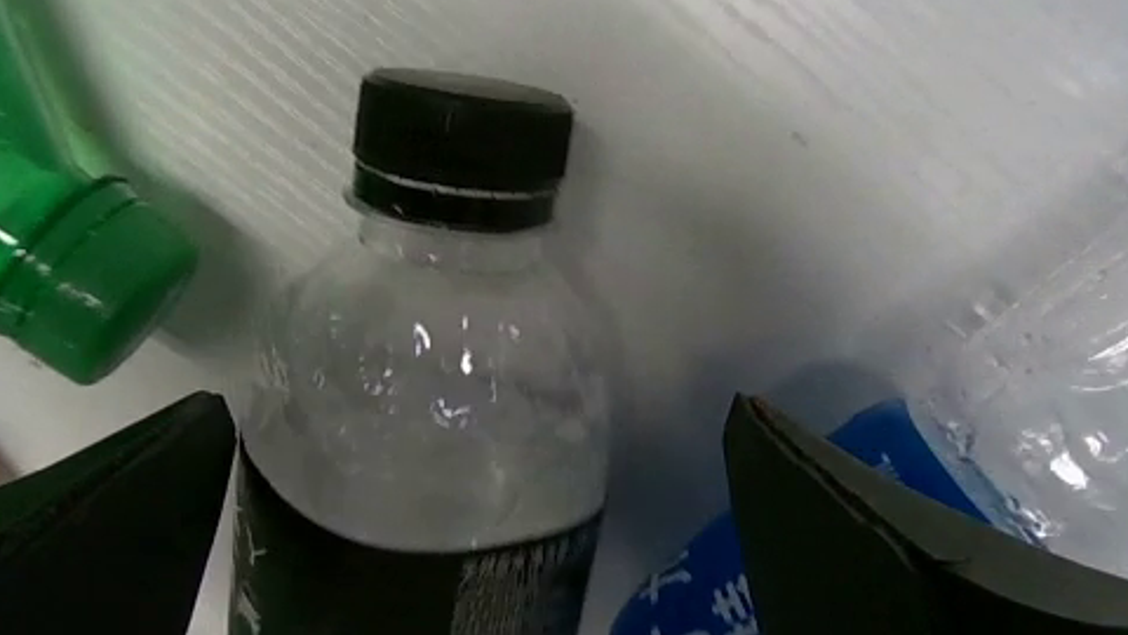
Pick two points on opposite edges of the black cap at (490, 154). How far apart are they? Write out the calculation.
Actual size ≈ 3.1 cm
Endpoints: (356, 138), (564, 164)
Size in pixels = √((564 − 356)² + (164 − 138)²) = 210 px
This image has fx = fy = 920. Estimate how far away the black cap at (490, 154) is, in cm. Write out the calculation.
Distance from the camera = focal length × actual size ÷ size in pixels = 920 × 3.1 ÷ 210 = 13.6 cm
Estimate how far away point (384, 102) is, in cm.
12.8
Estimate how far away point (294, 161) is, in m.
0.173
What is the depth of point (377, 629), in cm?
13.2
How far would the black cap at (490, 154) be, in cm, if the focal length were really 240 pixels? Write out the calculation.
Distance from the camera = focal length × actual size ÷ size in pixels = 240 × 3.1 ÷ 210 = 3.5 cm
